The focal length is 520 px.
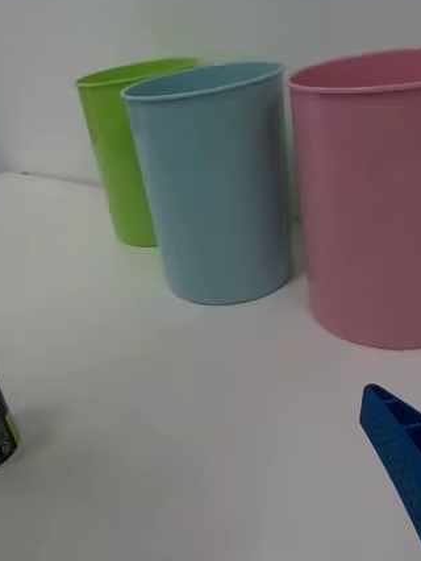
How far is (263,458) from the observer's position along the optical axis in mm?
376

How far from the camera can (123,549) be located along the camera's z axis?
326 mm

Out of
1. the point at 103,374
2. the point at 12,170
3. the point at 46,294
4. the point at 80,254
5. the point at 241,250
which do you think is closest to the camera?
the point at 103,374

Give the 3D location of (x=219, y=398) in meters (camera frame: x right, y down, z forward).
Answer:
(0.006, 0.097, 0.435)

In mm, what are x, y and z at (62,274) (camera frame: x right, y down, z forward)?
(-196, -8, 674)

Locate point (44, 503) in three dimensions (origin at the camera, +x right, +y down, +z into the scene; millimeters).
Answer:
(-118, 158, 362)

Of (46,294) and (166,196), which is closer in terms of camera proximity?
(166,196)

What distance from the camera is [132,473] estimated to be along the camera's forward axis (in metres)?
0.377

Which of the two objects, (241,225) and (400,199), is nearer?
(400,199)

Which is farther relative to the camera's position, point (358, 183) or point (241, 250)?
point (241, 250)

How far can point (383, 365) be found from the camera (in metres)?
0.446

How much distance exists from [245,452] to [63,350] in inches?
8.98

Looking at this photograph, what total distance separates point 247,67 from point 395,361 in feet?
1.114

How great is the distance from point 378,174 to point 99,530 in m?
0.313

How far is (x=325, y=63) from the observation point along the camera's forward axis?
48.0 centimetres

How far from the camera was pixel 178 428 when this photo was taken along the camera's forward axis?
410 millimetres

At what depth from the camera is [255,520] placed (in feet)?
1.097

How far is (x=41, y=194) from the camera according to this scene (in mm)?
990

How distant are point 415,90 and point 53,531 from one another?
379 mm

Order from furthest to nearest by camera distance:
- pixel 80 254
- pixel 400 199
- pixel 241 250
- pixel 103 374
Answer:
pixel 80 254, pixel 241 250, pixel 103 374, pixel 400 199

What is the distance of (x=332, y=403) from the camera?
41.5cm

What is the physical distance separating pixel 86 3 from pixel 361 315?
0.640 meters

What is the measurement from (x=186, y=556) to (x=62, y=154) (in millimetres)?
849
